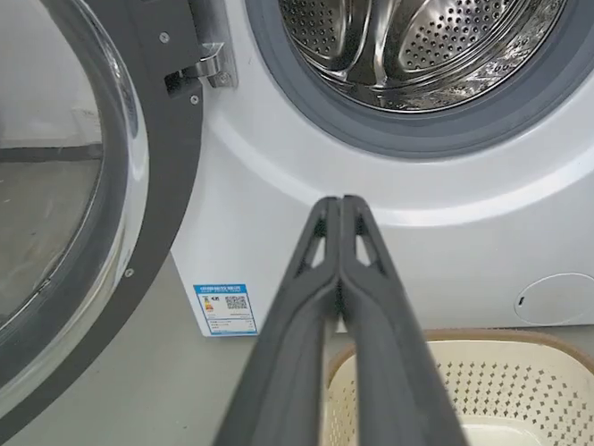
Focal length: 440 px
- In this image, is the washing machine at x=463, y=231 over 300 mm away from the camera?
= Yep
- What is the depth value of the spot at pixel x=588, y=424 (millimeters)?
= 432
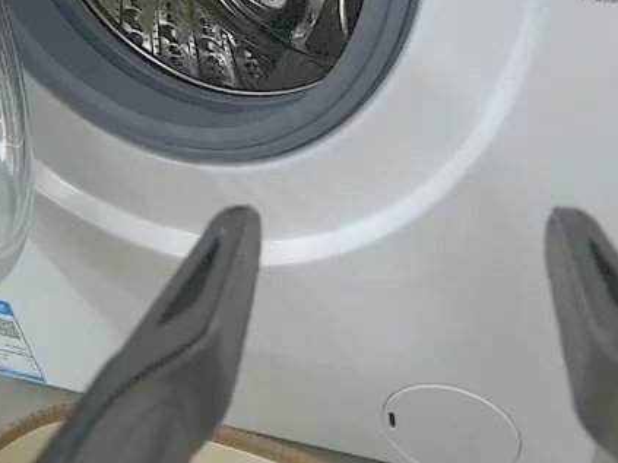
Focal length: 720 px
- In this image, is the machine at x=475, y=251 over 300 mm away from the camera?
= Yep
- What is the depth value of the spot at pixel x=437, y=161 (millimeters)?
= 449
